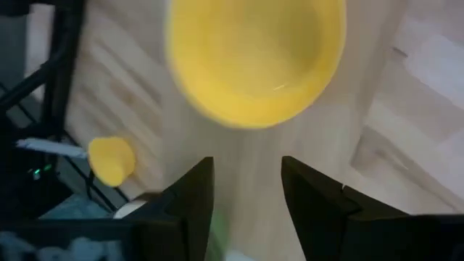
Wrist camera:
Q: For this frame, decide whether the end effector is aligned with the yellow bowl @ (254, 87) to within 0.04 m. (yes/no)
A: Yes
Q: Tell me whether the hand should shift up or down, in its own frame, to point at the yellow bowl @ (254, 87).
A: up
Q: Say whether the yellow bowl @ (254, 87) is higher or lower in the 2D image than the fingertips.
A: Higher
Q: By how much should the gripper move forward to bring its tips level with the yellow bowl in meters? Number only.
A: 0.080
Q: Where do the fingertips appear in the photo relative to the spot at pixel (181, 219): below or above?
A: Above
